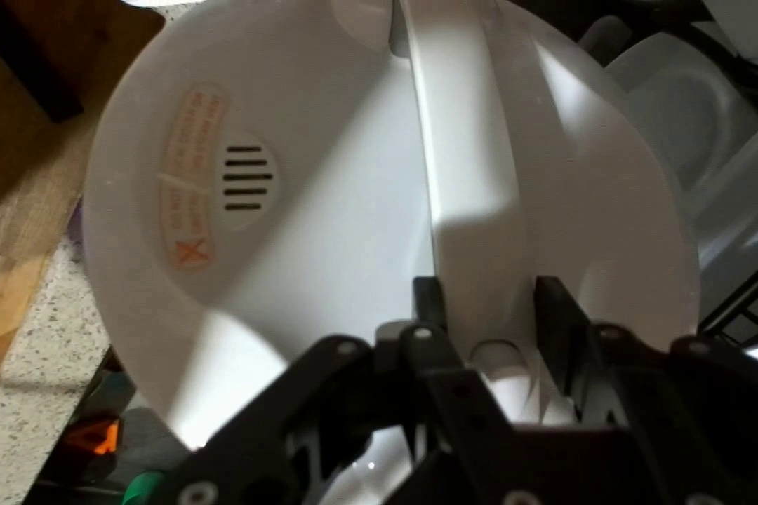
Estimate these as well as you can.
Determine the physical width of the small slotted vent at column 248, row 167. Answer in centimetres.

About 2.4 centimetres.

